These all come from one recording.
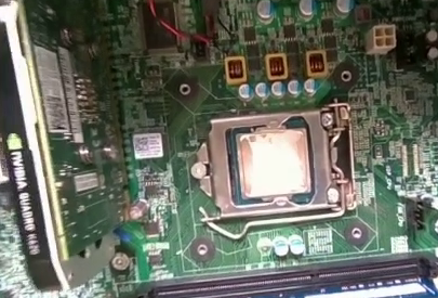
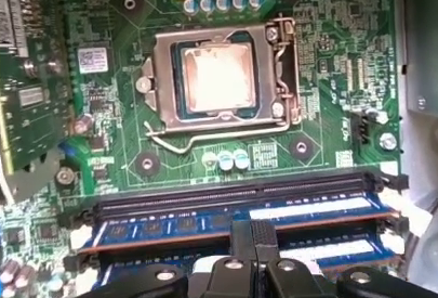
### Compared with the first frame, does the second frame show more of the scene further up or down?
Down

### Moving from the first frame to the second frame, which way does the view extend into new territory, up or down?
Down

